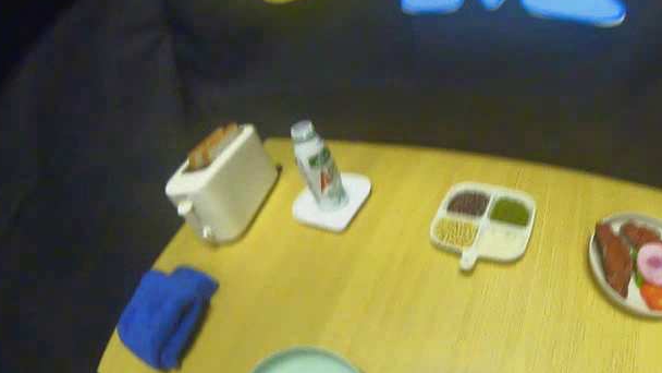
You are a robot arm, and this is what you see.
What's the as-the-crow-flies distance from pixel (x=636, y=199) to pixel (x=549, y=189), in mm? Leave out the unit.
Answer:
174
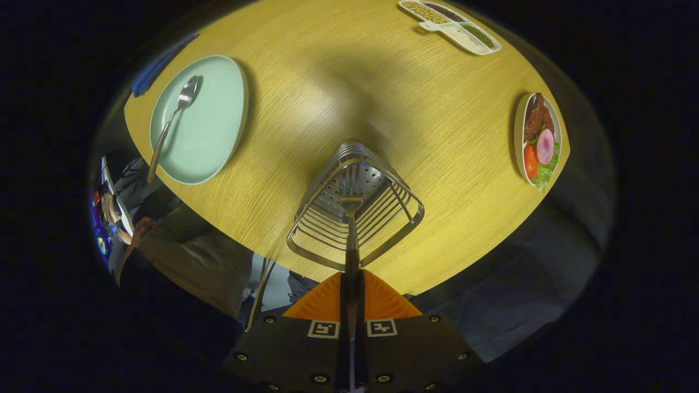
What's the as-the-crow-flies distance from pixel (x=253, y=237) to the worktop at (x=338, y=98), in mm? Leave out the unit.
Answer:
253
